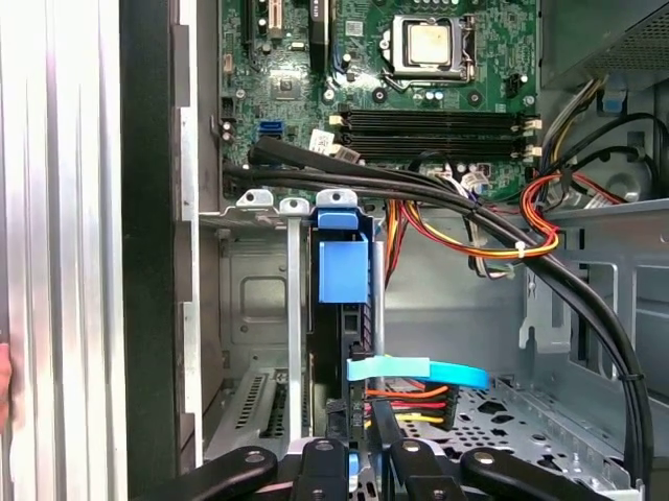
nearest to cam (the spot at pixel (27, 347)|the spot at pixel (161, 220)): spot at pixel (161, 220)
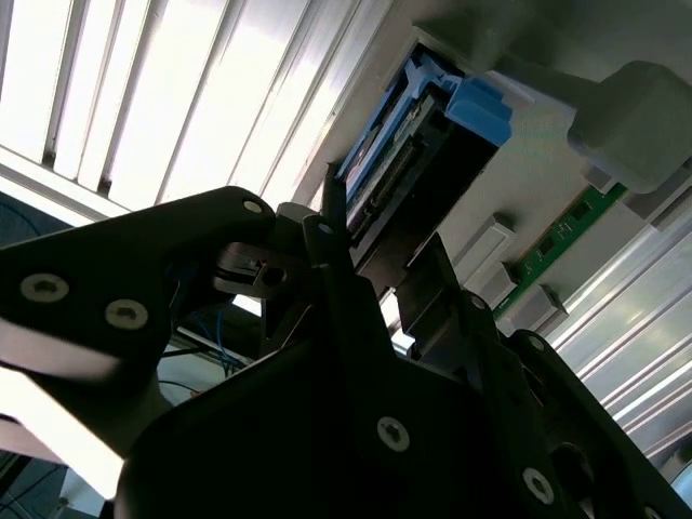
nearest to cam (the spot at pixel (524, 239)|the spot at pixel (281, 24)): spot at pixel (281, 24)
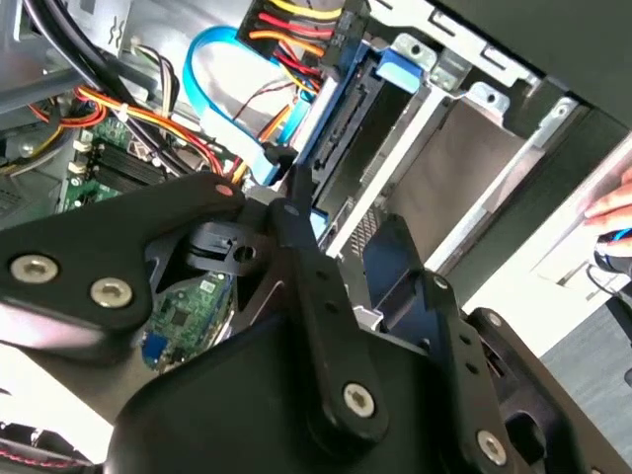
nearest to cam (the spot at pixel (608, 312)|the spot at pixel (334, 149)): spot at pixel (334, 149)
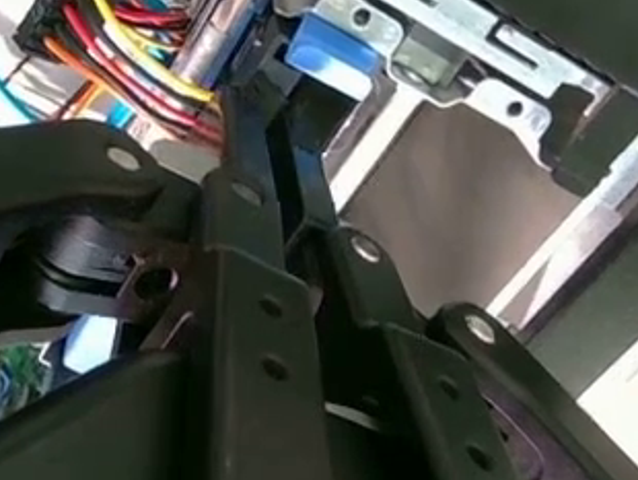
nearest to cam (the spot at pixel (373, 31)|the spot at pixel (243, 287)): spot at pixel (243, 287)
